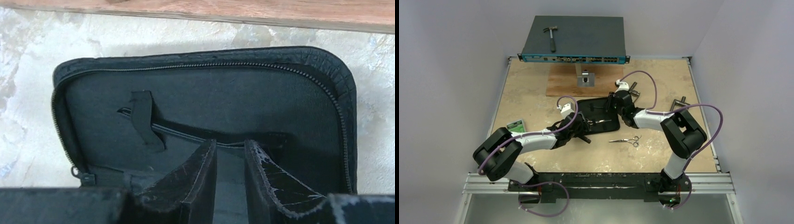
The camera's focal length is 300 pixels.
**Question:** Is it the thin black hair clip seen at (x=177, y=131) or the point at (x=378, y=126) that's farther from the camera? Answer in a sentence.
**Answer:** In this photo, of the thin black hair clip seen at (x=177, y=131) and the point at (x=378, y=126), the more distant one is the thin black hair clip seen at (x=177, y=131).

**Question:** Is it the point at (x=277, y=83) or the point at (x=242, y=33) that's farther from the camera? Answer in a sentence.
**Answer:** In this photo, of the point at (x=277, y=83) and the point at (x=242, y=33), the more distant one is the point at (x=242, y=33).

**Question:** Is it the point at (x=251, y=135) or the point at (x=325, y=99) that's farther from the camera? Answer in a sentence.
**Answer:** In this photo, of the point at (x=251, y=135) and the point at (x=325, y=99), the more distant one is the point at (x=251, y=135).

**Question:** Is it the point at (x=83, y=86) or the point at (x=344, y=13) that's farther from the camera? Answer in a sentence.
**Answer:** In this photo, of the point at (x=83, y=86) and the point at (x=344, y=13), the more distant one is the point at (x=83, y=86).

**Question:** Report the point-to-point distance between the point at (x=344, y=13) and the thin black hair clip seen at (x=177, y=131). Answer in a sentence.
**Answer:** The Euclidean distance from the point at (x=344, y=13) to the thin black hair clip seen at (x=177, y=131) measures 126 millimeters.

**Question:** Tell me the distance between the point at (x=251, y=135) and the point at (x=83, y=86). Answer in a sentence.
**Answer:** The distance separating the point at (x=251, y=135) and the point at (x=83, y=86) is roughly 123 millimeters.

